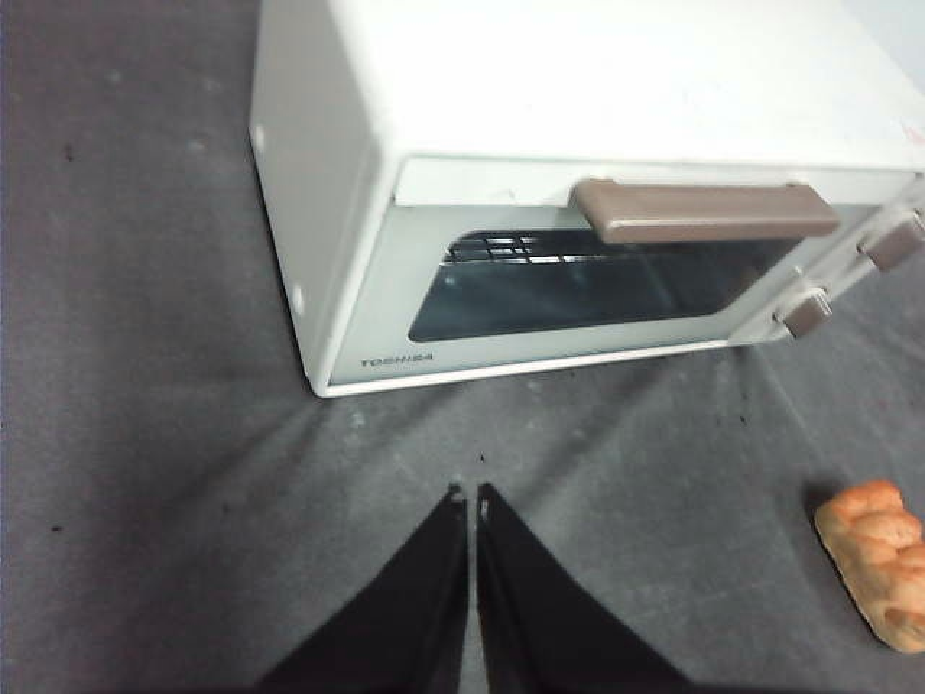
**Question:** Between the claim that the handle near 625,213 is further left than the bread near 872,538 and the claim that the bread near 872,538 is further left than the handle near 625,213, which is correct, the second claim or the first claim?
1: the second claim
2: the first claim
**Answer:** 2

**Question:** Suppose the bread near 872,538 and the handle near 625,213 switched positions. On which side of the bread near 872,538 would the handle near 625,213 then be, left or right?
1: right
2: left
**Answer:** 1

**Question:** If a scanner read this picture from top to bottom, which of the bread near 872,538 or the handle near 625,213 would get scanned last?
1: the handle
2: the bread
**Answer:** 2

**Question:** Treated as a south-up map, would the bread near 872,538 lie to the north of the handle near 625,213?
1: no
2: yes
**Answer:** 2

**Question:** Would it be a mistake to say the handle near 625,213 is farther from the camera than the bread near 872,538?
1: no
2: yes
**Answer:** 2

